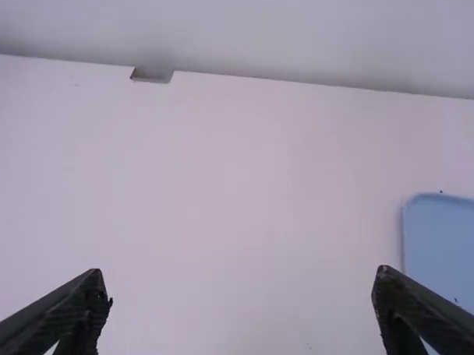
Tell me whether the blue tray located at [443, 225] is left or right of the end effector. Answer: right
